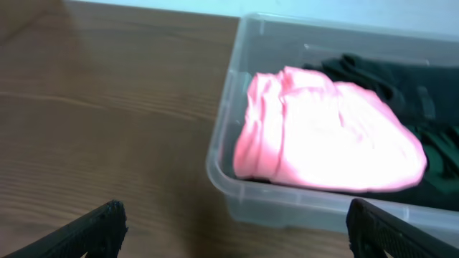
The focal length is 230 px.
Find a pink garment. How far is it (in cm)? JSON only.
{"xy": [330, 140], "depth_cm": 22.1}
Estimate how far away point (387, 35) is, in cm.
33.8
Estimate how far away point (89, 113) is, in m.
0.38
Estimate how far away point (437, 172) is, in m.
0.27
